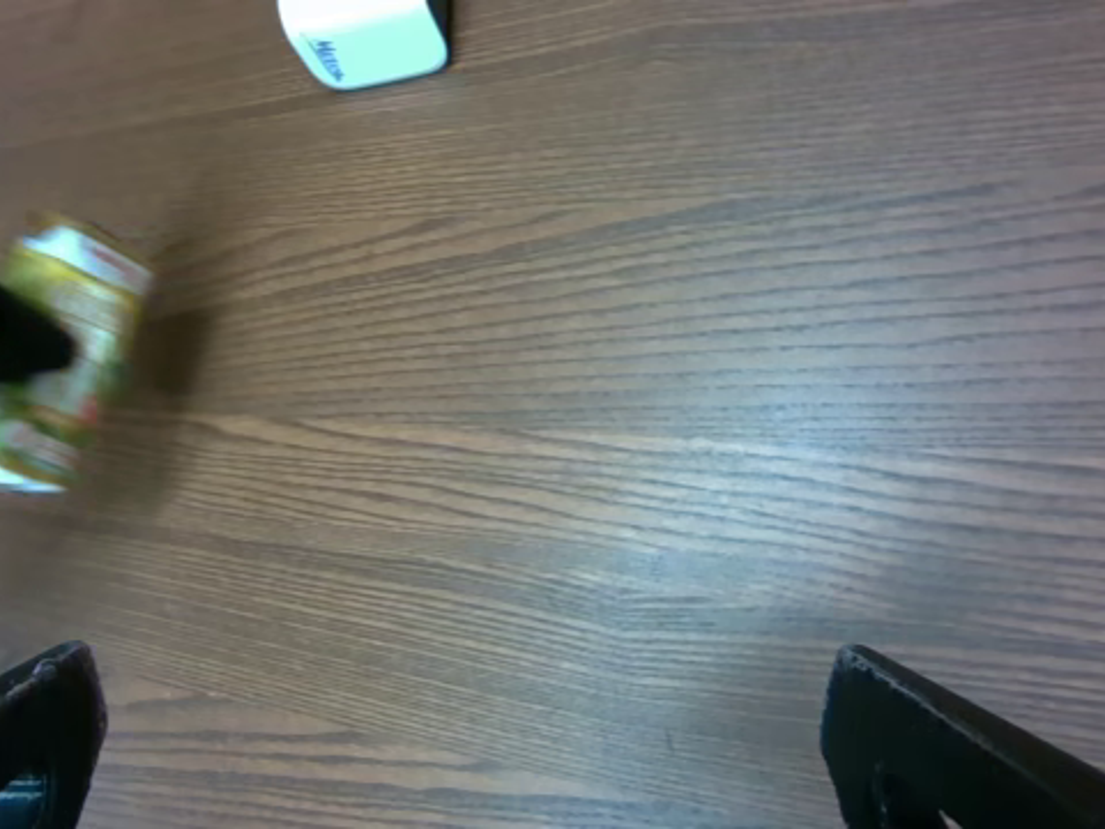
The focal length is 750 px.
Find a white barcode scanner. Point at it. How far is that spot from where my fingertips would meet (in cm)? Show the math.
Where the fingertips would meet: pixel (456, 685), depth ≈ 9.5 cm
White barcode scanner: pixel (364, 42), depth ≈ 42.6 cm
Ahead = object depth - fingertip depth = 42.6 - 9.5 = 33.1 cm
Right of the fingertips ≈ -5.3 cm
Down from the fingertips ≈ -24.6 cm
Distance = √(ahead² + right² + down²) = √(33.1² + (-5.3)² + (-24.6)²) = 41.6 cm
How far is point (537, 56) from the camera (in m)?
0.424
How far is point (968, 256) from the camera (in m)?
0.323
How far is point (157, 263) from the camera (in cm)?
50.7
